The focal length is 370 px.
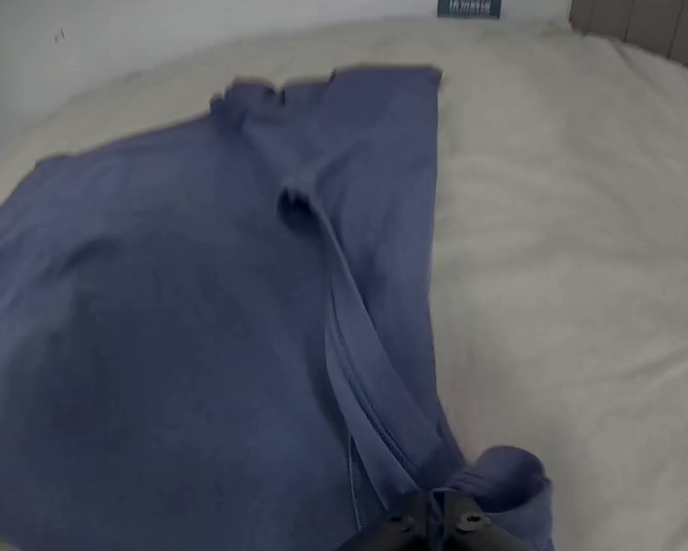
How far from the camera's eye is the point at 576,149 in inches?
9.31

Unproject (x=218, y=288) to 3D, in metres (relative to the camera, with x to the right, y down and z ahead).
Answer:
(-0.066, 0.005, 0.190)

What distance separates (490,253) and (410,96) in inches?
7.71

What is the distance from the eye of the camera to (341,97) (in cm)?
31.7

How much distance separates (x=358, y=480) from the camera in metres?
0.117

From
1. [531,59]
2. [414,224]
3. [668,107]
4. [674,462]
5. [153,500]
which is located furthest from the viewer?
[531,59]

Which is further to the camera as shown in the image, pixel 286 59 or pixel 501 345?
pixel 286 59

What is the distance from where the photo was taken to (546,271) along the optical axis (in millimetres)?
163

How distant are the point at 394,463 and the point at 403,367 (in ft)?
0.126

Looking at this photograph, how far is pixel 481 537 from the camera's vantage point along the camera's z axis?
2.52 inches

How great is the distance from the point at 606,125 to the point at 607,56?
34.8 cm

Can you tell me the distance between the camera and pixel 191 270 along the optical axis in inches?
7.99

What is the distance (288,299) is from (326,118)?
0.181 metres

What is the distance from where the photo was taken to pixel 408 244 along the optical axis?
0.182 meters

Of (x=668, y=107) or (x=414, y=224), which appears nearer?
(x=414, y=224)

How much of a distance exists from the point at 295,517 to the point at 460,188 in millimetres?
197

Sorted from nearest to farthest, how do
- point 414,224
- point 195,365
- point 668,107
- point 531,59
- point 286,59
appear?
point 195,365 → point 414,224 → point 668,107 → point 531,59 → point 286,59

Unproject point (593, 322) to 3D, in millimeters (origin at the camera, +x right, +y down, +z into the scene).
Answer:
(112, 18, 138)

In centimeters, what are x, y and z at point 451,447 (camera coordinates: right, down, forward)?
(3.5, 6.0, 11.3)

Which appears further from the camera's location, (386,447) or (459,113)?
(459,113)

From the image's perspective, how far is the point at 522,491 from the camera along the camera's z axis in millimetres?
95

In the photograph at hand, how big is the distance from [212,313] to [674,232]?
0.898ft

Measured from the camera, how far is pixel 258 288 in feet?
0.604
